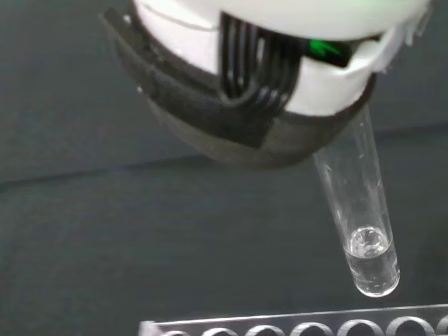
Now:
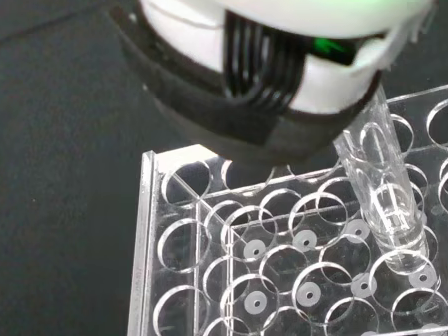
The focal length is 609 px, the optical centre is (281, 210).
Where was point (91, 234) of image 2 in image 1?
out of view
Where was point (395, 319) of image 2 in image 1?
out of view
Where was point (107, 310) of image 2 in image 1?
out of view
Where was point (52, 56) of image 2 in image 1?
[60, 208]
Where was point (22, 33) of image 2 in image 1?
[36, 183]
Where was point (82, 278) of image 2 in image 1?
out of view
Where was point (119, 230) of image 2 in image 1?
out of view
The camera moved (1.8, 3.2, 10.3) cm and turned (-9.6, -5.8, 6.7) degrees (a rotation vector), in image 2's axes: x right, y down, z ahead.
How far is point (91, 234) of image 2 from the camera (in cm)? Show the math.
Match in image 1: out of view, so can't triangulate
Estimated depth ≈ 32.1 cm
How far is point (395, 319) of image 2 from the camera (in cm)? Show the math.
Match in image 1: out of view, so can't triangulate
Estimated depth ≈ 24.4 cm
